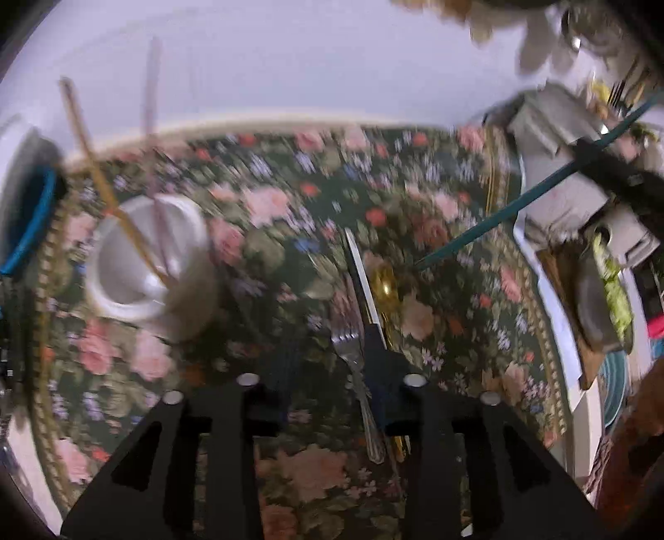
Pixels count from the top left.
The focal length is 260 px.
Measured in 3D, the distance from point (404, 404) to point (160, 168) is 0.36 m.
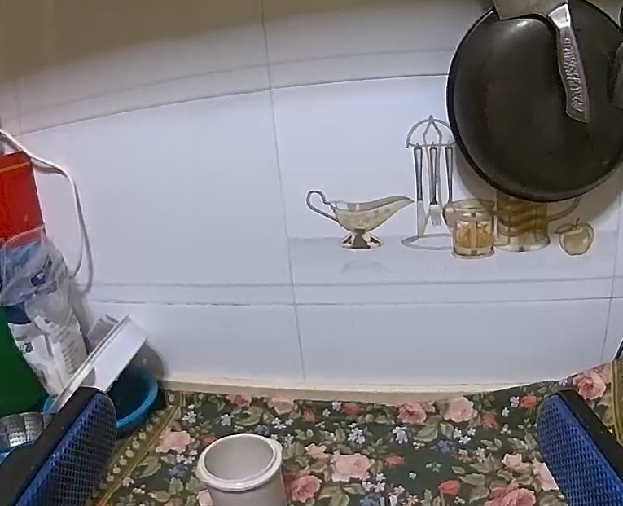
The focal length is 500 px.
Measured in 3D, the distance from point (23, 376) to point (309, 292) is 0.44 m.
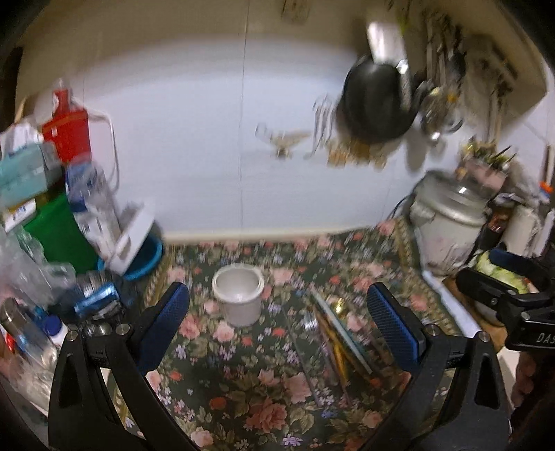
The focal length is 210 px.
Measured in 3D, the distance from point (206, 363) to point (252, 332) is 0.11 m.
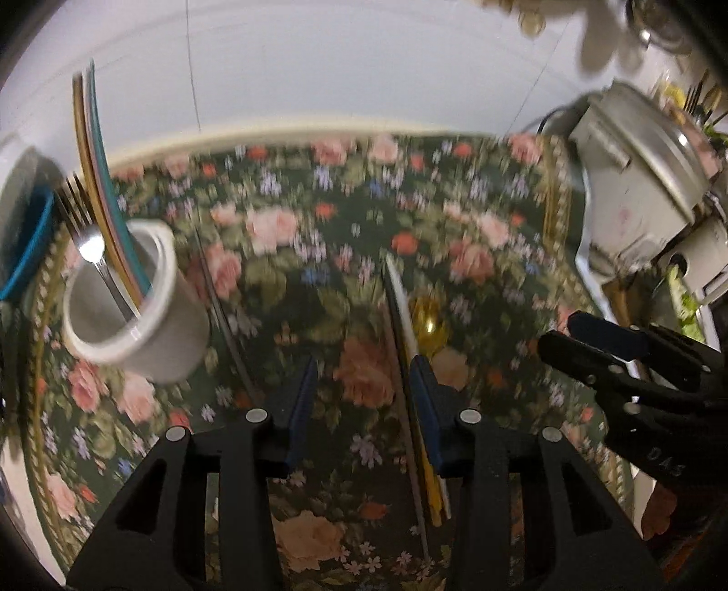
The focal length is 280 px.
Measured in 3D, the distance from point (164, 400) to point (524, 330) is 0.33 m.
